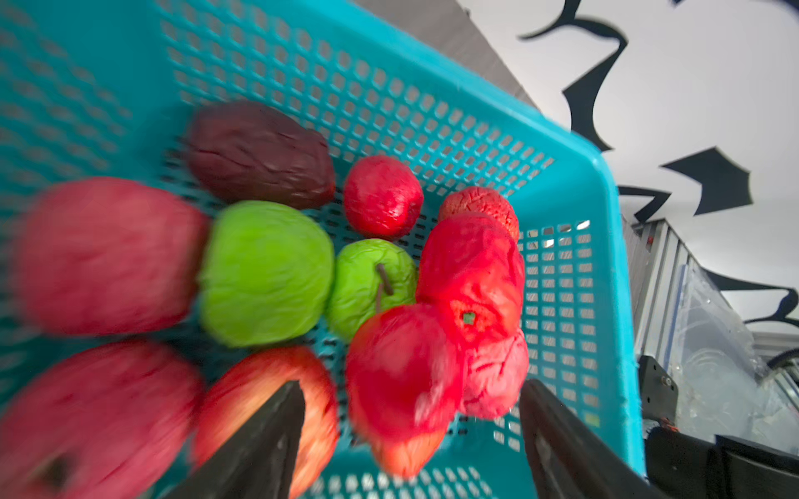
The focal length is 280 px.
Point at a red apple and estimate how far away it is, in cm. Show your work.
Pixel: (384, 196)
Endpoints: (343, 193), (422, 202)
Apparent size = sqrt((422 - 343)^2 + (202 - 193)^2) = 80 px
Physical size ≈ 5.3 cm
Depth = focal length * physical size / apparent size = 280 * 5.3 / 80 = 18.6 cm
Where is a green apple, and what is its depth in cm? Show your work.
Pixel: (356, 286)
Endpoints: (327, 306), (410, 257)
Apparent size = sqrt((410 - 327)^2 + (306 - 257)^2) = 96 px
Physical size ≈ 5.6 cm
Depth = focal length * physical size / apparent size = 280 * 5.6 / 96 = 16.3 cm
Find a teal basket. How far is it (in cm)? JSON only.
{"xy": [109, 70], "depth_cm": 13.7}
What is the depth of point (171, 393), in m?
0.122
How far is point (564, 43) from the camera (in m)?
0.359
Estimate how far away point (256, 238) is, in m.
0.131
